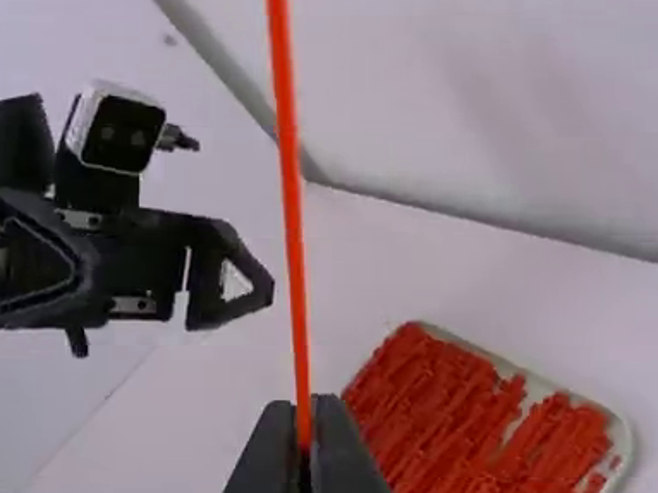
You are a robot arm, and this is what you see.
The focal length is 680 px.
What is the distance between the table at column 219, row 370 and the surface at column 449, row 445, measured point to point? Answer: approx. 15.0 in
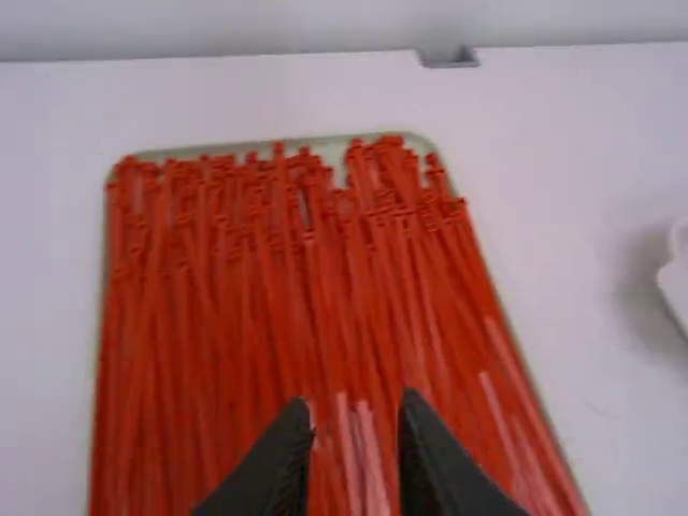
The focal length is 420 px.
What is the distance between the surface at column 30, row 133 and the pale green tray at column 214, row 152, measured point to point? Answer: approx. 5.6 in
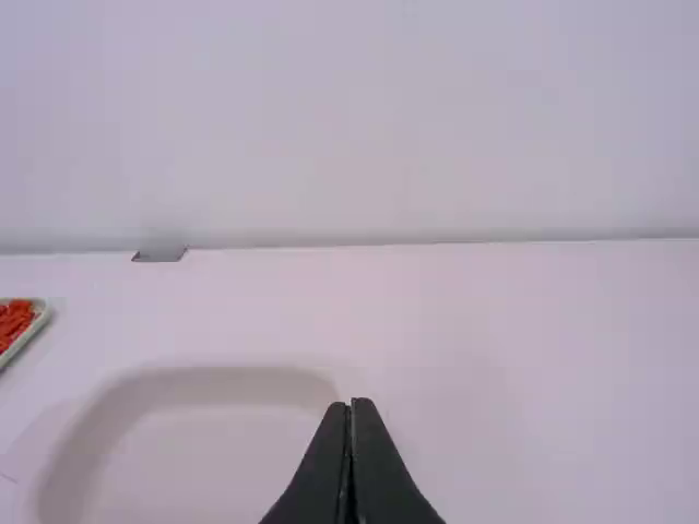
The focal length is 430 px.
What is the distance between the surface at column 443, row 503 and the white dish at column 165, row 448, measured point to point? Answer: approx. 7.9 in
